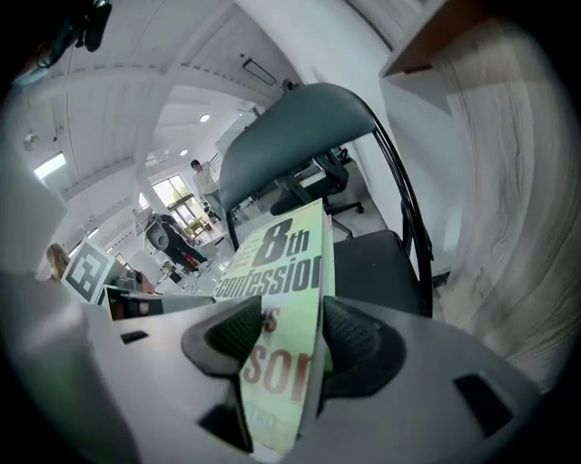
Looking through the camera, the point at (266, 253) is about 150 mm away.
Between the point at (288, 340) and the point at (391, 252), the one more in the foreground is the point at (288, 340).
A straight line from the point at (226, 168) to the point at (288, 340) would be 394 mm long.
The point at (223, 189) is at a depth of 354 mm.
Between the point at (241, 313) and the point at (396, 275), the one lying at greater depth is the point at (396, 275).
From where the picture was taken, the point at (226, 168) is about 333 mm away.
The distance separating the point at (223, 189) and the point at (266, 253) is roughly 296 mm.
